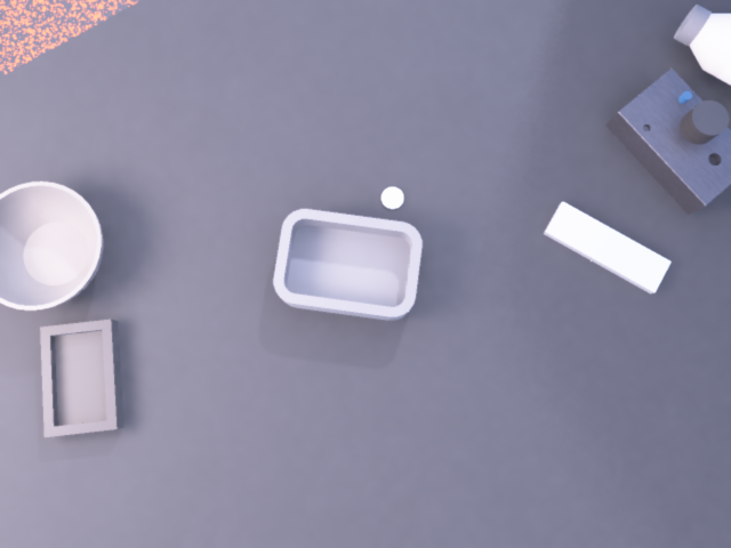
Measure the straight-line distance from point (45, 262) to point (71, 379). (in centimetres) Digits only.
10.0

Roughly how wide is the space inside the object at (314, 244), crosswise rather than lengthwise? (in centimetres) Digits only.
6.0

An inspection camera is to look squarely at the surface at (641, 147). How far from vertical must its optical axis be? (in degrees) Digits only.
90

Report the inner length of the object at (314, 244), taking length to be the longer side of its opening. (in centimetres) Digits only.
9.6

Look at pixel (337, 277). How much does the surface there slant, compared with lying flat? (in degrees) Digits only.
0

